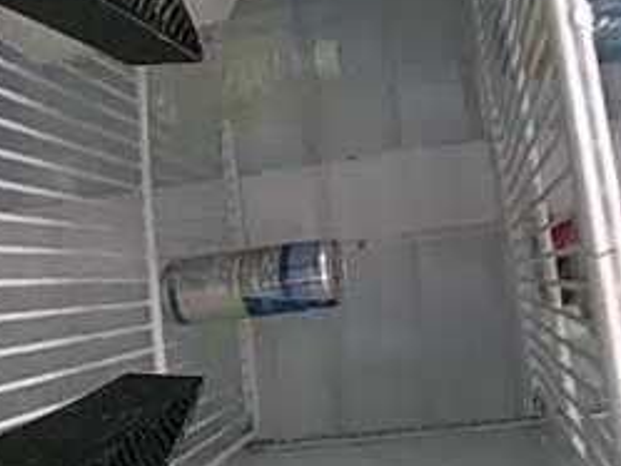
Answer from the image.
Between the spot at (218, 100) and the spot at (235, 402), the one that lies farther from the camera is the spot at (235, 402).
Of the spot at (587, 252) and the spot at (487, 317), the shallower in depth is the spot at (587, 252).
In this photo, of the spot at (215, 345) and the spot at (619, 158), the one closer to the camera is the spot at (619, 158).
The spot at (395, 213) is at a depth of 0.55 m.
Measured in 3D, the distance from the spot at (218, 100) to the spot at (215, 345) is 0.24 m.
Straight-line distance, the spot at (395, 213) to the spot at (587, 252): 0.37 m.
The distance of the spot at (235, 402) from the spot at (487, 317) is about 0.26 m.
